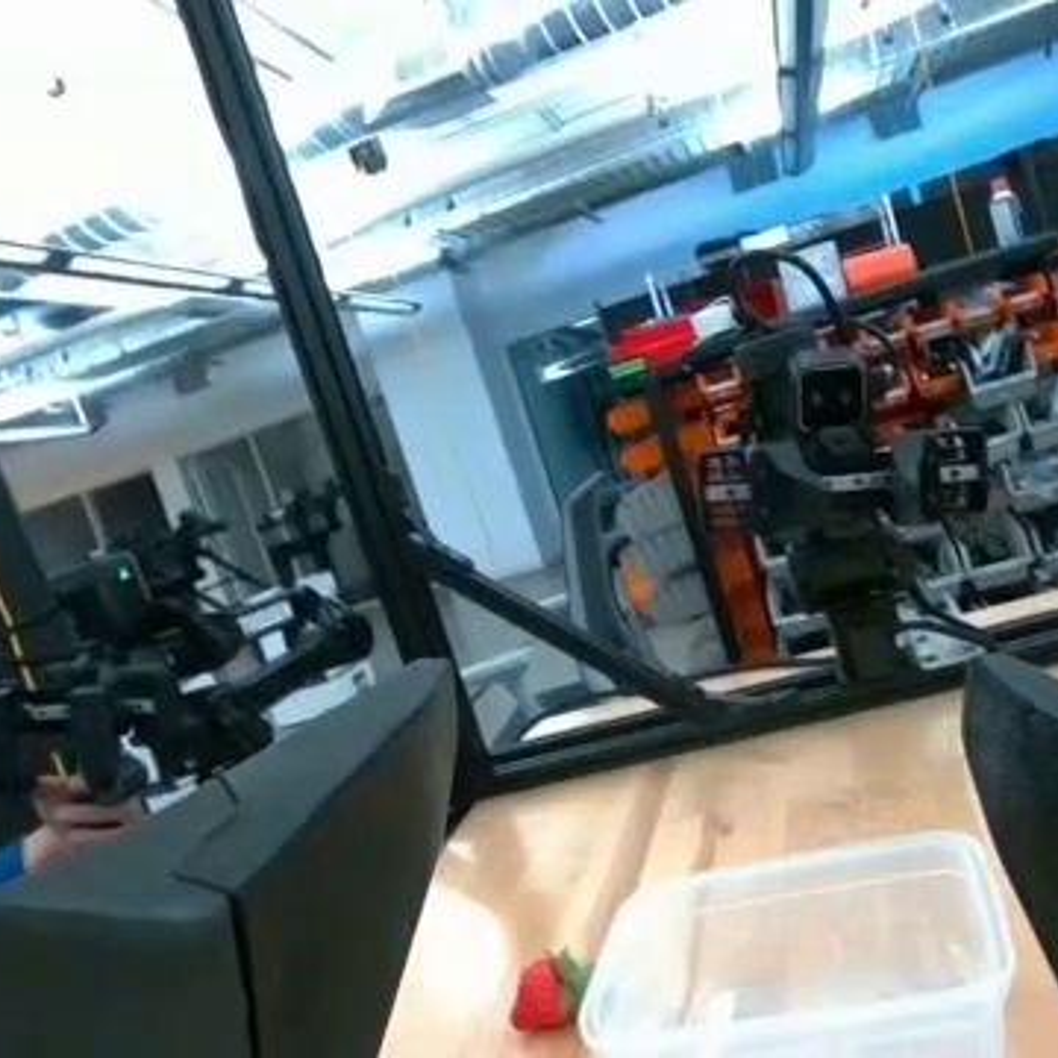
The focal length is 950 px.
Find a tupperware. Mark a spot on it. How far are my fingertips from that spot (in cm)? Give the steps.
Where the fingertips would meet: at (706, 695), depth ≈ 10.9 cm
Tupperware: at (803, 941), depth ≈ 46.4 cm
Forward = object depth - fingertip depth = 46.4 - 10.9 = 35.5 cm
Right of the fingertips ≈ 8.2 cm
Down from the fingertips ≈ 18.1 cm
Straight-line distance = sqrt(forward^2 + right^2 + down^2) = sqrt(35.5^2 + 8.2^2 + 18.1^2) = 40.7 cm
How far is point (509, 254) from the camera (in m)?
4.762
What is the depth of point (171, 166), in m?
3.720
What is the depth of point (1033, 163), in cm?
356.8
